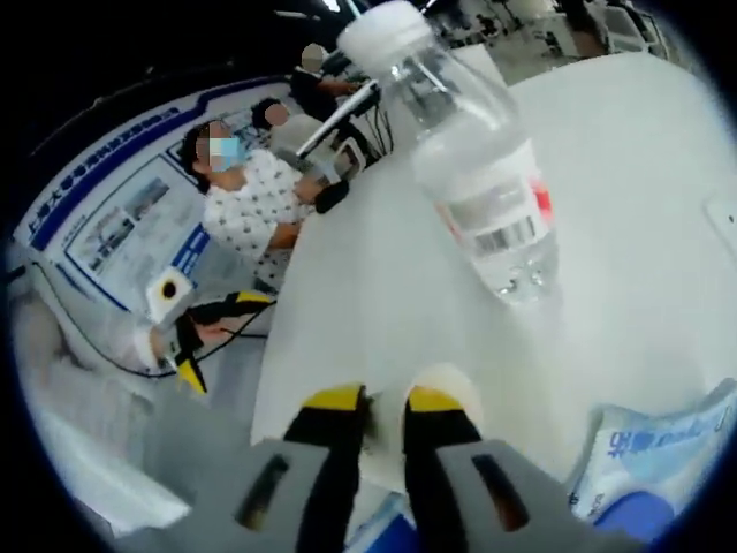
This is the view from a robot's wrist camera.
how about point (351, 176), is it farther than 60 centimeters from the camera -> yes
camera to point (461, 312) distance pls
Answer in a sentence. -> Looking through the camera, point (461, 312) is about 17.8 centimeters away.
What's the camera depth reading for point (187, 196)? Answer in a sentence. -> In camera coordinates, point (187, 196) has a depth of 131.4 centimeters.
